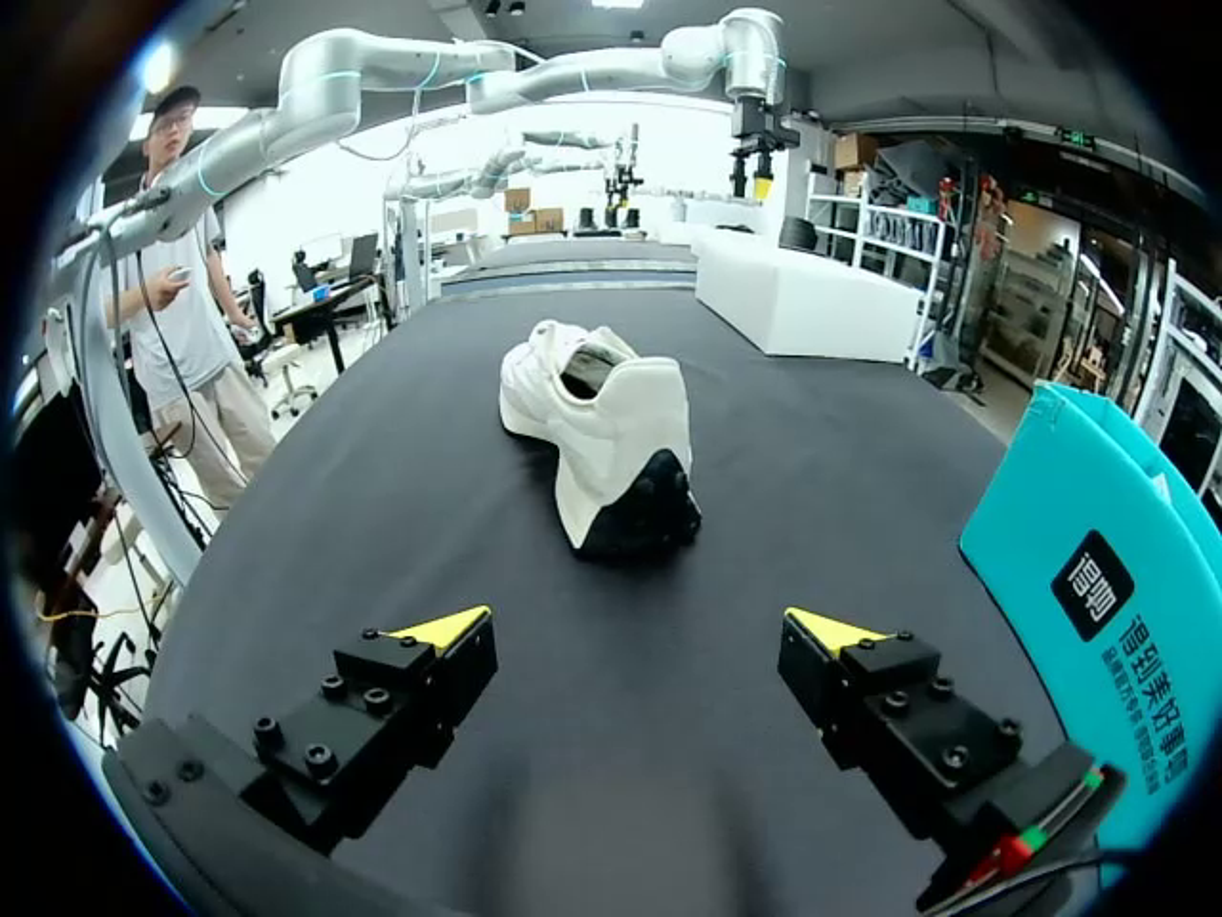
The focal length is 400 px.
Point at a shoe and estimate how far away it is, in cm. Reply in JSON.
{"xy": [631, 486], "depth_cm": 21.8}
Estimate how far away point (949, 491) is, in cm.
31.5
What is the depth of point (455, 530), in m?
0.263
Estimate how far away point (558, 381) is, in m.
0.251
